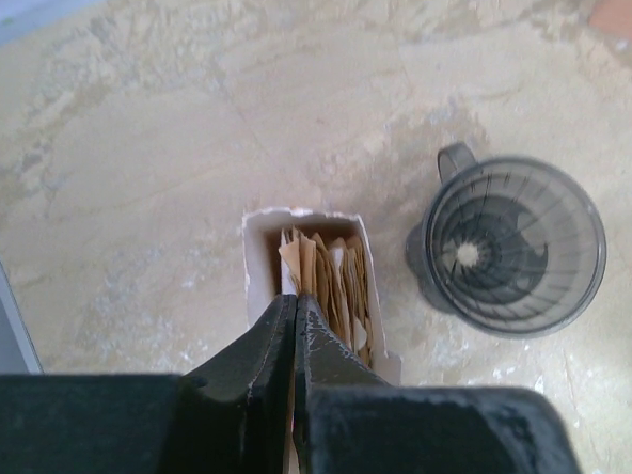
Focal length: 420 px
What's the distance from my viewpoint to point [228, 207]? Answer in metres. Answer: about 0.331 metres
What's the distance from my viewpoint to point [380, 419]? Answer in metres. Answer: about 0.031 metres
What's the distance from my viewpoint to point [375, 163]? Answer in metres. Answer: about 0.330 metres
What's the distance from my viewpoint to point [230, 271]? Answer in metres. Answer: about 0.324 metres
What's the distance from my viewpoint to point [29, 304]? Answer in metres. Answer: about 0.327 metres
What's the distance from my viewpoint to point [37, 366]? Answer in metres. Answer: about 0.325 metres
